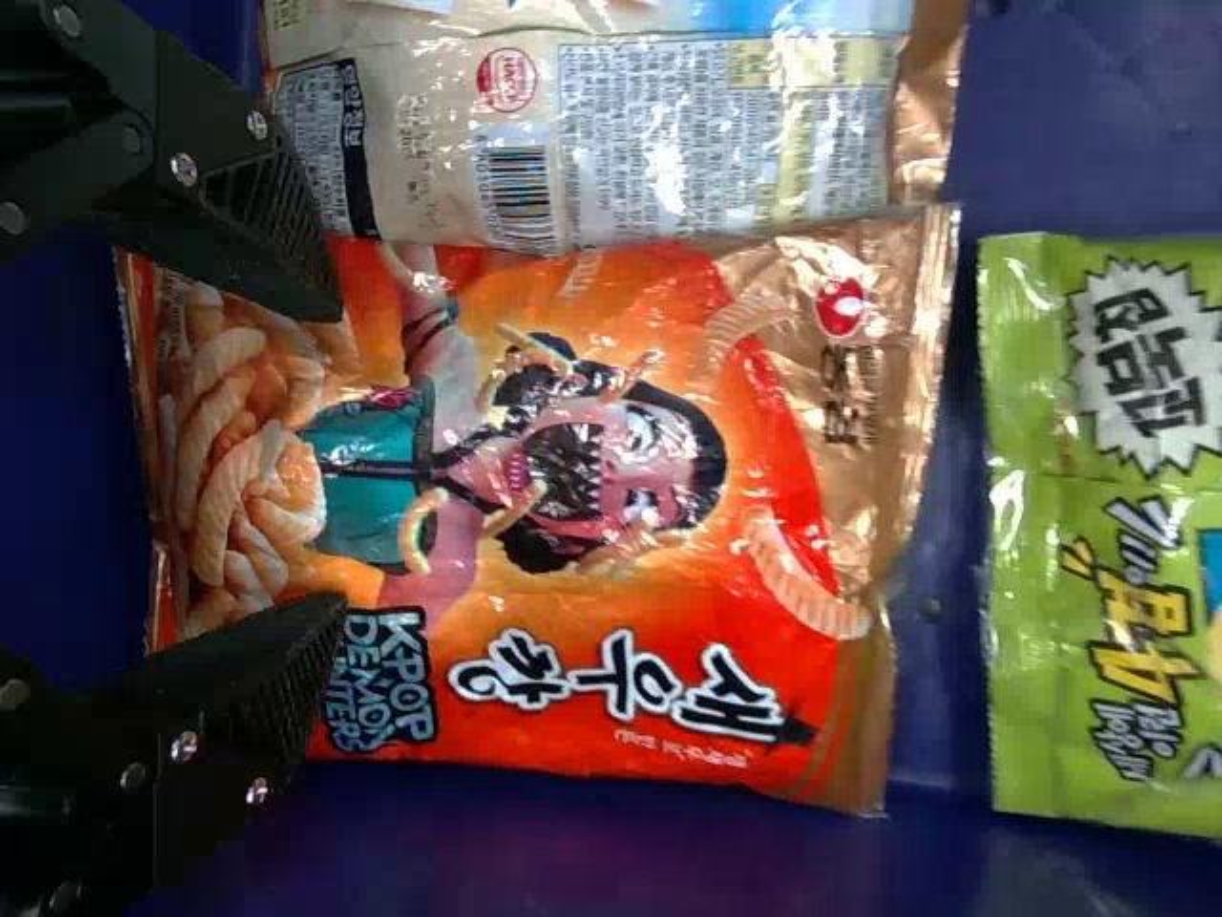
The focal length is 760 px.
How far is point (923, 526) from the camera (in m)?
0.233
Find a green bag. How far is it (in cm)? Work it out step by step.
Position in the image: (1100, 535)
Endpoints: (1099, 241), (1099, 824)
Size in the image = 824 - 241 = 583 px
Physical size ≈ 16.3 cm
Distance from the camera = focal length * physical size / size in the image = 760 * 16.3 / 583 = 21.2 cm
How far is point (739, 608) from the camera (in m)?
0.194
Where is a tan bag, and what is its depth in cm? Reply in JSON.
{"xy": [650, 146], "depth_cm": 18.7}
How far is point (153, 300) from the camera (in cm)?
19.2
